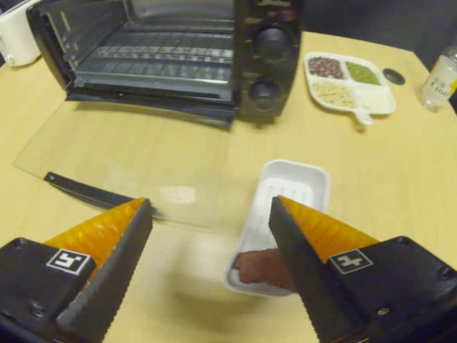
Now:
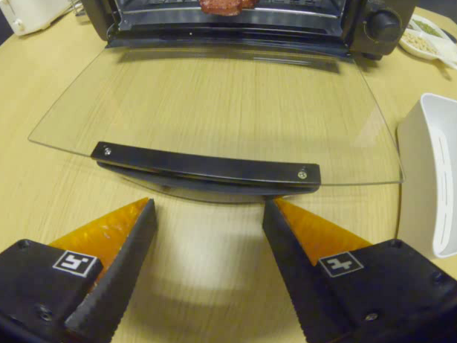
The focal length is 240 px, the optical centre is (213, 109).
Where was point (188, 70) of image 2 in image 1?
[117, 122]
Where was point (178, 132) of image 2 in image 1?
[99, 168]
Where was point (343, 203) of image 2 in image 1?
[184, 230]
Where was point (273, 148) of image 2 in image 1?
[149, 186]
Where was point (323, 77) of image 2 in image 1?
[216, 135]
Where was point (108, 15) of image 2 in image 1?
[65, 75]
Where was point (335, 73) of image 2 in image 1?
[227, 131]
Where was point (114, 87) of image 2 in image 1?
[70, 130]
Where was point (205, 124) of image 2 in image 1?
[115, 165]
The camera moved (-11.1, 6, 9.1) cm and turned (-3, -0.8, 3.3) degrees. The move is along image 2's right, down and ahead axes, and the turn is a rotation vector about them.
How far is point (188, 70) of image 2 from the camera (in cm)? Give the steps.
Match in image 1: (117, 122)
Lens distortion: too large to triangulate
Estimated depth ≈ 24.9 cm
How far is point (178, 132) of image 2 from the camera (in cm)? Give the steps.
Match in image 1: (99, 168)
Lens distortion: too large to triangulate
Estimated depth ≈ 19.2 cm
